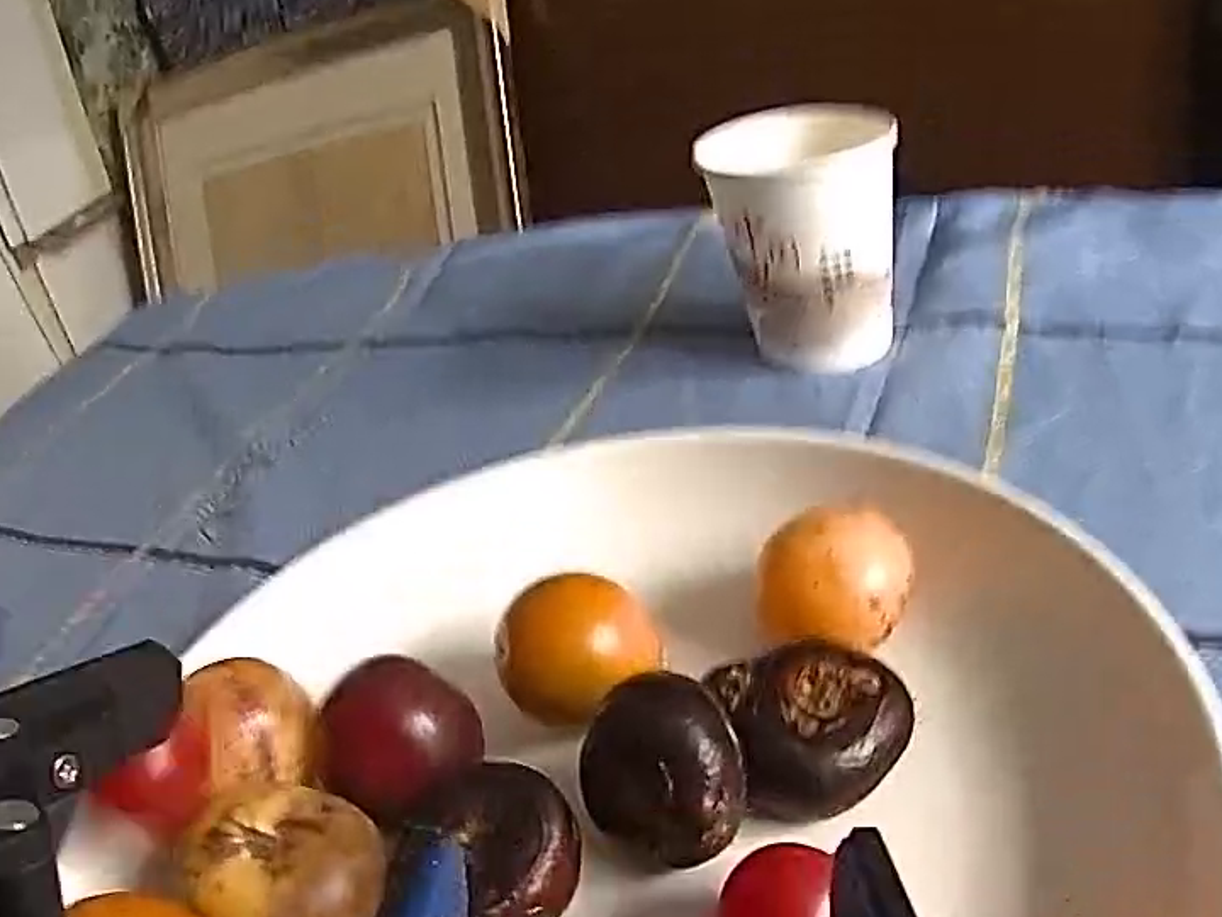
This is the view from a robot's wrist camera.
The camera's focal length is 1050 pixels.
1. If the lens is focused on the dark purple fruit located at [659, 756], should I tell the photographer to turn the focus nearer or farther to sharpen the paper cup?
Farther
2. Which half of the frame is the better place to drop a tool that must not touch the paper cup, left or right?
Left
3. If this photo were printed on thin paper and viewed from the printed side, on which side would the paper cup be: left or right?
Right
4. Pulled directly away from the camera, would the paper cup lead the way ahead of the dark purple fruit located at [659, 756]?
Yes
